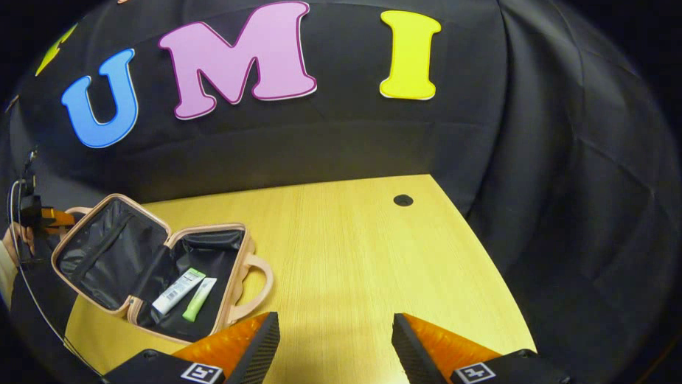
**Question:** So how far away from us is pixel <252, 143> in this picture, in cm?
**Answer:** 60.0 centimeters

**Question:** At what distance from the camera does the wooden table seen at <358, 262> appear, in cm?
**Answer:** 48.0 centimeters

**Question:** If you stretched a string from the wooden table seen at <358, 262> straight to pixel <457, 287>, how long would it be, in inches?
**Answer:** 8.6 inches

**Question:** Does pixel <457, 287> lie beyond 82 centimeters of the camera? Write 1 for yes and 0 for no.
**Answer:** 0

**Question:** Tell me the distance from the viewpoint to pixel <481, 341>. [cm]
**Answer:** 28.2 centimeters

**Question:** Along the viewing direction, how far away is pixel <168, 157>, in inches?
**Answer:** 22.2 inches

